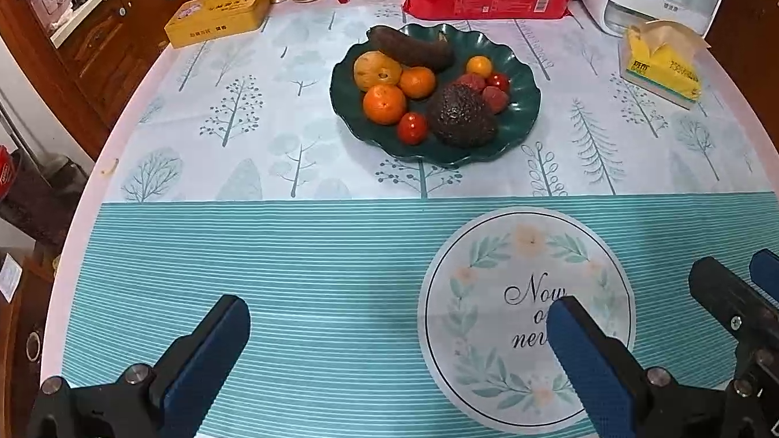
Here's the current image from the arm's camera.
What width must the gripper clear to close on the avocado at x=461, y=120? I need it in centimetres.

about 5.7 cm

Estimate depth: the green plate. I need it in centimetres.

about 36.4 cm

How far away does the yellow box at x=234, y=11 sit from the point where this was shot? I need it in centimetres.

about 47.7 cm

